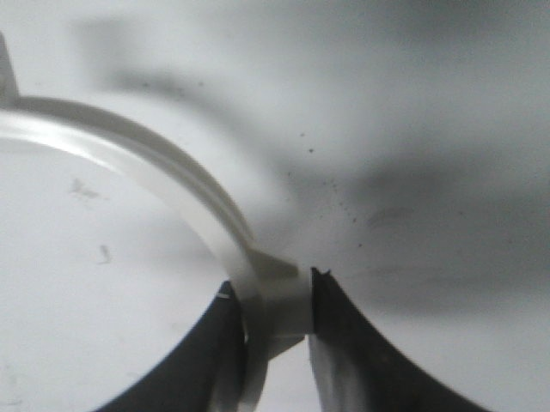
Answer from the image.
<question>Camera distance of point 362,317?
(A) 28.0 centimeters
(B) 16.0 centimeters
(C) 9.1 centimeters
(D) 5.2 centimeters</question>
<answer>C</answer>
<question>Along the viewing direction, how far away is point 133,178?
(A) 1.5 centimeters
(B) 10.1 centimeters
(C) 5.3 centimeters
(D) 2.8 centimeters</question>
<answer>B</answer>
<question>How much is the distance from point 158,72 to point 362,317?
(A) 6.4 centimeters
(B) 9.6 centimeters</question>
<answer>B</answer>
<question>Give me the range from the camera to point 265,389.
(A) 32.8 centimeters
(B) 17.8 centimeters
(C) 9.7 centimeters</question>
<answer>B</answer>
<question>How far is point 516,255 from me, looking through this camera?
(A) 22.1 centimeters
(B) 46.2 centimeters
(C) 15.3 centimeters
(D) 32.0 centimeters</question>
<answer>C</answer>
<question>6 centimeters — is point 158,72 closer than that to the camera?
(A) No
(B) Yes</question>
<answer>A</answer>
